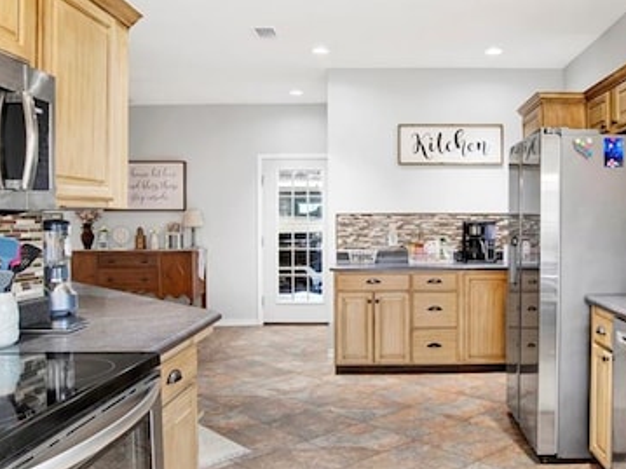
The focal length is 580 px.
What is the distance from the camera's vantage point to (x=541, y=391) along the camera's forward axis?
9.76 ft

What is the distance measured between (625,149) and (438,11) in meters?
1.68

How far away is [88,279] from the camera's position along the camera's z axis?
22.5ft

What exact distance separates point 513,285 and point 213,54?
3279mm

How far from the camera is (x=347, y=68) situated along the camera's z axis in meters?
5.38

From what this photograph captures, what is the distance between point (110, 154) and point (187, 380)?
0.95 metres

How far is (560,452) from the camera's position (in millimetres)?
2943

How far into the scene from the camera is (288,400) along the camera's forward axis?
4.28 m

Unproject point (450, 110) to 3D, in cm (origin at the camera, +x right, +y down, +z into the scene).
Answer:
(129, -116, 527)

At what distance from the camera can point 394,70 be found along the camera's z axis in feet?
17.5

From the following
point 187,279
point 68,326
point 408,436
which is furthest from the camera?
point 187,279

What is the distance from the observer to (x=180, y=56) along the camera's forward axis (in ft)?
17.4

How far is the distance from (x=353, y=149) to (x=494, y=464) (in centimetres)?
318

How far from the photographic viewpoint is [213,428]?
377cm

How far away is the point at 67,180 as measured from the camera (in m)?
2.17

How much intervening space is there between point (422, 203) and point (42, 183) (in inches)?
151

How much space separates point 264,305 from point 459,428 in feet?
13.2

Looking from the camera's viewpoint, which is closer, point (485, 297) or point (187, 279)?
point (485, 297)

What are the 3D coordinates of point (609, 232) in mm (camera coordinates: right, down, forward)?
(1562, -9, 2854)

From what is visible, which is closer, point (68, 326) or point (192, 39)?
point (68, 326)

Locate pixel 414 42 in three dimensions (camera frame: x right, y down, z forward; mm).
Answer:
(817, -1539, 4554)

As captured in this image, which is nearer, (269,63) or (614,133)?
(614,133)

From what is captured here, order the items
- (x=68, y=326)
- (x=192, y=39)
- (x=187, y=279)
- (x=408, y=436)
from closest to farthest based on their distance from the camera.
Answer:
(x=68, y=326), (x=408, y=436), (x=192, y=39), (x=187, y=279)
